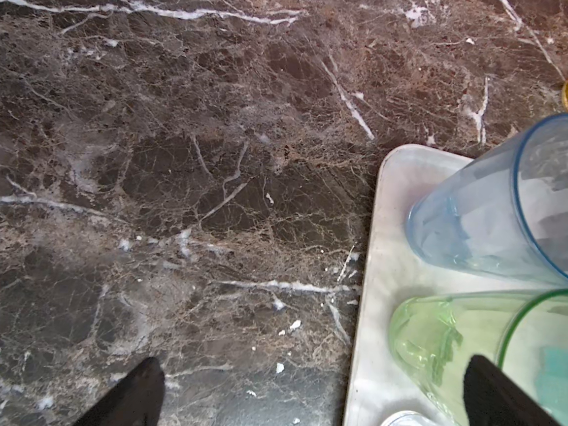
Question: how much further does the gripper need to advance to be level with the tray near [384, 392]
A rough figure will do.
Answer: 10 centimeters

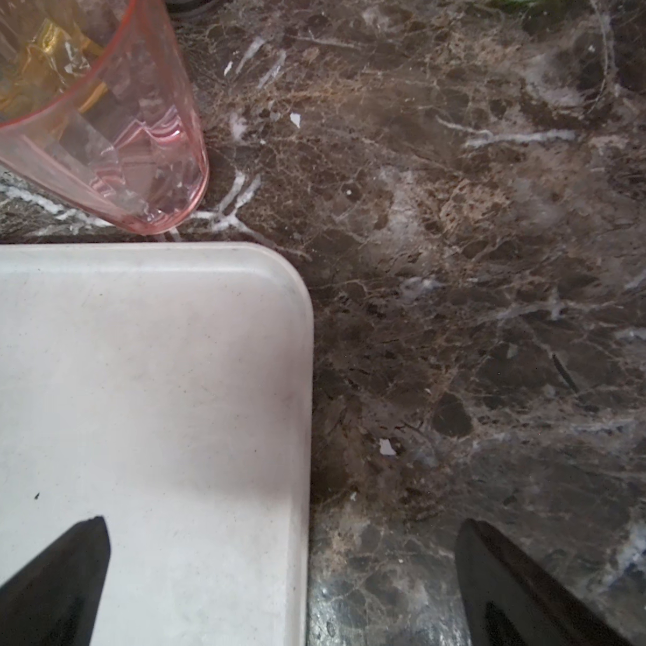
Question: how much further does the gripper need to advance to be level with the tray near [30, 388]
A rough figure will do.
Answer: 9 centimeters

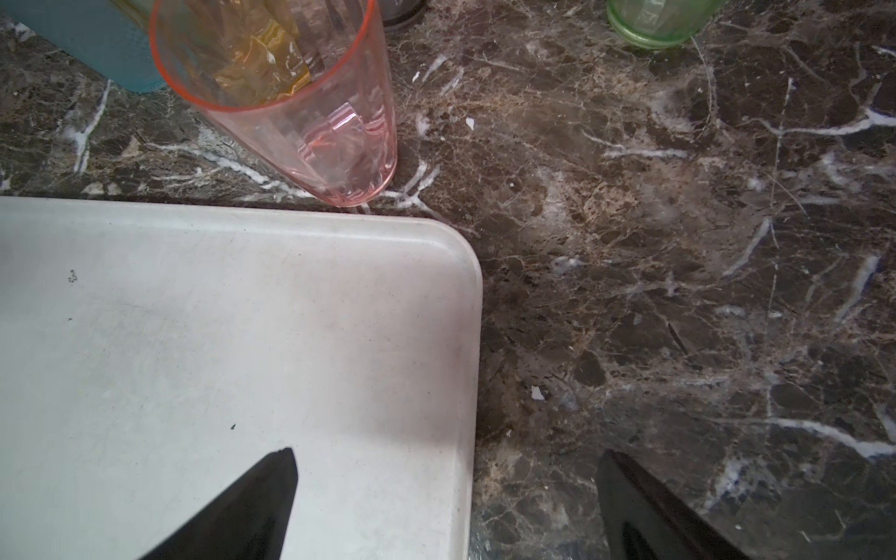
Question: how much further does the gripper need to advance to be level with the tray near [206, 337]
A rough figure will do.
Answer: 9 centimeters

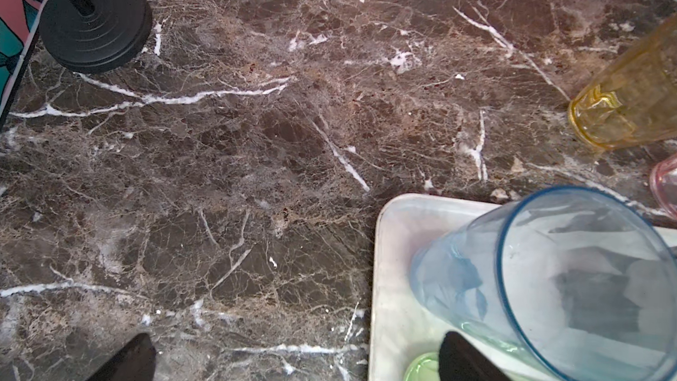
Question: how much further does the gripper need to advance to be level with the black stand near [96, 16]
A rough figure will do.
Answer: 29 centimeters

